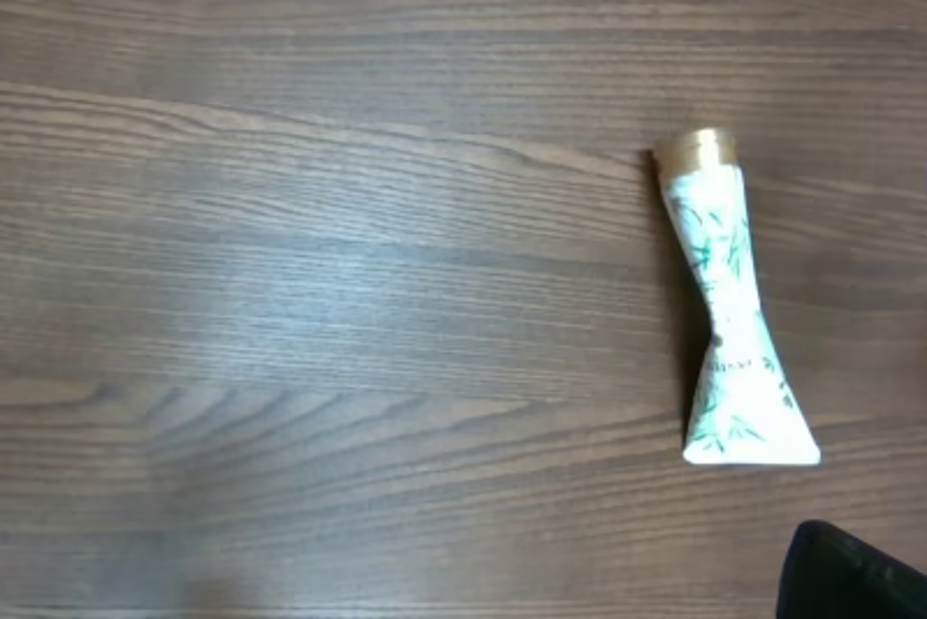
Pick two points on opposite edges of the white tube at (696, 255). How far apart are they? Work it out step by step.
Physical size ≈ 20.6 cm
Edges: (665, 141), (754, 463)
Size in the image = √((754 − 665)² + (463 − 141)²) = 334 px
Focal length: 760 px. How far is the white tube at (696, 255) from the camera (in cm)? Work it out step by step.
Distance from the camera = focal length × physical size / size in the image = 760 × 20.6 / 334 = 46.9 cm
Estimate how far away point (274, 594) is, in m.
0.428
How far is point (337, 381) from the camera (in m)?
0.443
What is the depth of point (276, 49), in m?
0.448
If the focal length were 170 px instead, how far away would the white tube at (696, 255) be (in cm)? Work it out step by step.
Distance from the camera = focal length × physical size / size in the image = 170 × 20.6 / 334 = 10.5 cm
